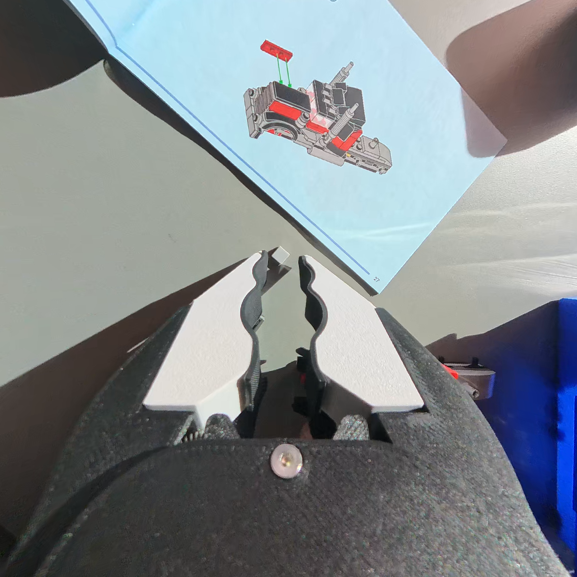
The range from the camera to point x=29, y=497 is 0.158 m.
The range from the camera to the open instruction booklet at x=279, y=110 is 0.144 m.
The range from the camera to point x=316, y=288 is 0.106 m.
The range from the camera to point x=98, y=352 is 0.151 m.
The range from the camera to point x=3, y=303 is 0.141 m.
The range from the camera to point x=296, y=512 is 0.045 m.
Point x=453, y=87 is at a depth of 0.155 m.
